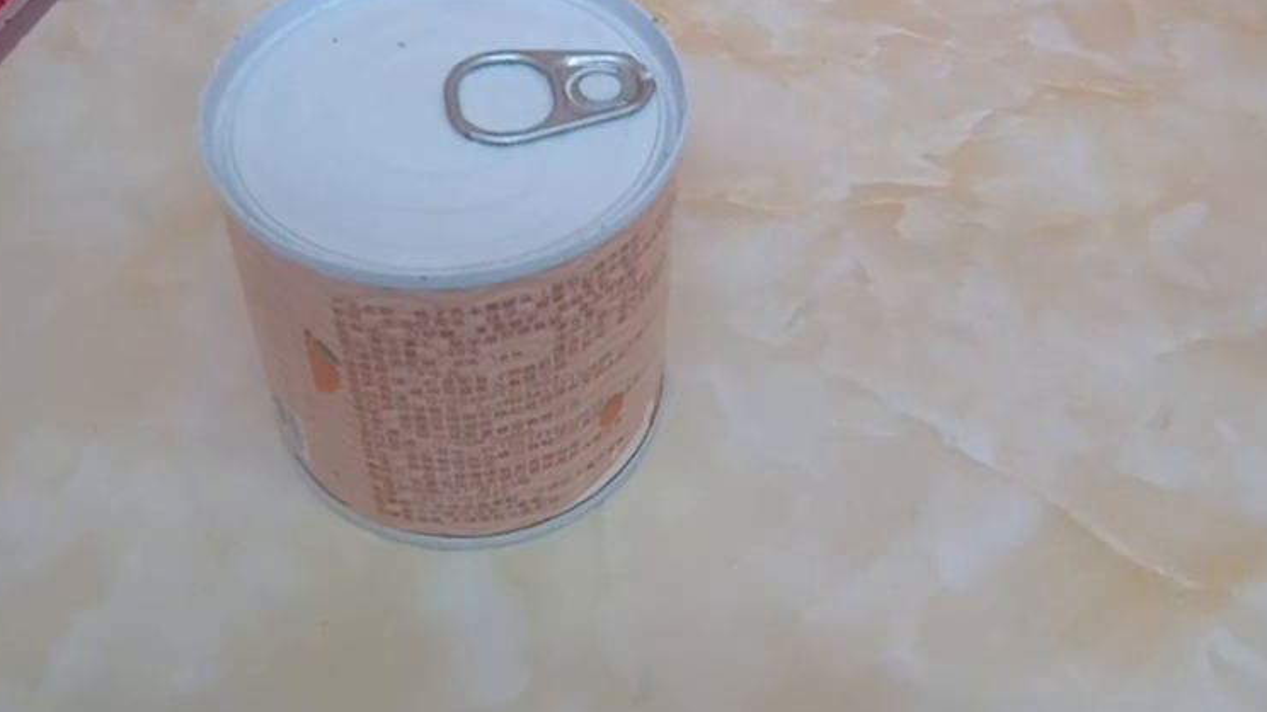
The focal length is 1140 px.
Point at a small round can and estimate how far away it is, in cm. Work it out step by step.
Location: (448, 114)
Edges: (247, 305), (671, 186)
Span in the image = sqrt((671 - 247)^2 + (305 - 186)^2) = 440 px
Physical span ≈ 6.4 cm
Distance = focal length * physical span / span in the image = 1140 * 6.4 / 440 = 16.6 cm
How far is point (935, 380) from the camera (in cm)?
22.1
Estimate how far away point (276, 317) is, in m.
0.169
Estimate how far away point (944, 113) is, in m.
0.274
